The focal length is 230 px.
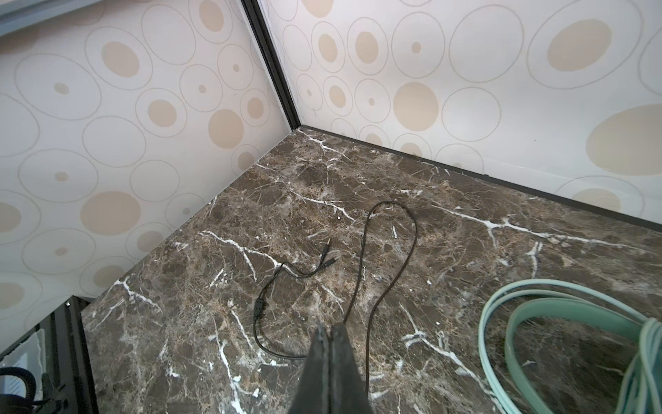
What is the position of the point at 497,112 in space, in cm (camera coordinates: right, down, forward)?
(29.8, -15.3, 41.4)

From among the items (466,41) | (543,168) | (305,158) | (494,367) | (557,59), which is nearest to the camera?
(494,367)

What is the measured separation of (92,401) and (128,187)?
1.286ft

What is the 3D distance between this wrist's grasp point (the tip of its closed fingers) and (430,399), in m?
0.281

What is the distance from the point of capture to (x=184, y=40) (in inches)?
21.19

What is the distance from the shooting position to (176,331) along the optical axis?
1.380 feet

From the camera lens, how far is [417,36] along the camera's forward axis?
1.371ft

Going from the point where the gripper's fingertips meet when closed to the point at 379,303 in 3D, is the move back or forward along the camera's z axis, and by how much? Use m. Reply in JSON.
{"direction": "forward", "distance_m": 0.270}

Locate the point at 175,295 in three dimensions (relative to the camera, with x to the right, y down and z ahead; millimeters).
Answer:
(-315, 172, 471)

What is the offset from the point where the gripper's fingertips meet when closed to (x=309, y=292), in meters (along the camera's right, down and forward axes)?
(-0.035, 0.093, 0.310)

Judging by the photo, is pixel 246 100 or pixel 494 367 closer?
pixel 494 367

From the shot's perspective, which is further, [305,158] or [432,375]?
[305,158]

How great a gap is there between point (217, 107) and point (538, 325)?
30.75 inches

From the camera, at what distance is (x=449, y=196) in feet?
1.502

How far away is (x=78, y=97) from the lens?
17.63 inches

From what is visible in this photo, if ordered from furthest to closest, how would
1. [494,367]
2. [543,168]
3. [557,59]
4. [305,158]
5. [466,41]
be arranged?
[305,158], [543,168], [466,41], [557,59], [494,367]

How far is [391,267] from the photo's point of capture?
0.396m

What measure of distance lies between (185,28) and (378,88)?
0.463 meters

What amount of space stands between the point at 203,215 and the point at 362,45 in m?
0.543

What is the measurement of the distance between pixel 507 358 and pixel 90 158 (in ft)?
2.586

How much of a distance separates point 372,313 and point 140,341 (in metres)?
0.428

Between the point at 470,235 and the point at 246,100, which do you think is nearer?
the point at 470,235

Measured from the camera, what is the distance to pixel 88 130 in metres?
0.471

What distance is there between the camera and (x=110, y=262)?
22.58 inches

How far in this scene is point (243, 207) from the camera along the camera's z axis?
23.16 inches

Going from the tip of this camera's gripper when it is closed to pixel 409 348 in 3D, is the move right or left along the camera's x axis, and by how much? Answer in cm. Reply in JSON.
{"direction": "right", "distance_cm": 10.9}

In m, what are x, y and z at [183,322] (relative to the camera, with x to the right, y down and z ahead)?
(-0.272, 0.204, 0.428)
